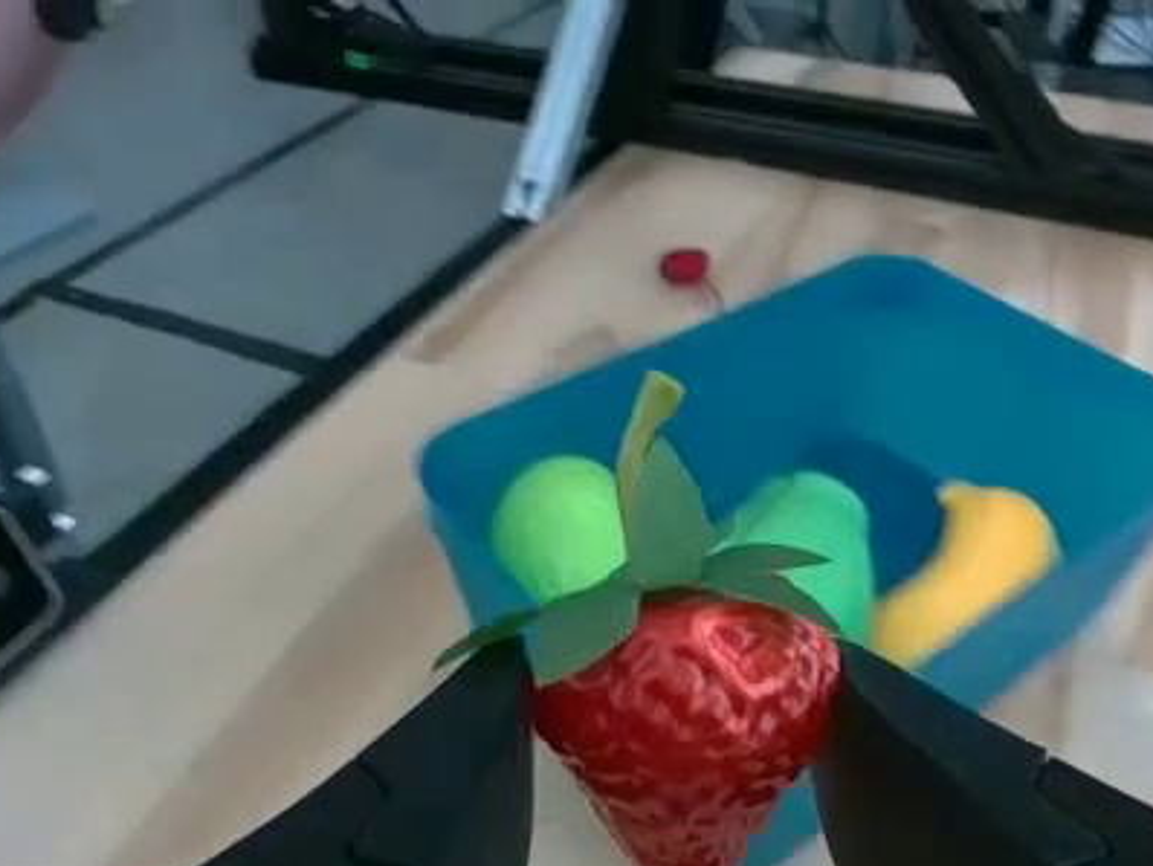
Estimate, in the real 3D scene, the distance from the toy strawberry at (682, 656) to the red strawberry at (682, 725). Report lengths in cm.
0.7 centimetres

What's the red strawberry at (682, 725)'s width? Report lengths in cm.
3.0 centimetres

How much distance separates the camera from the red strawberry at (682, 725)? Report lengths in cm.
9.2 centimetres

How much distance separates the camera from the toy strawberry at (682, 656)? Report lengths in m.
0.094 metres

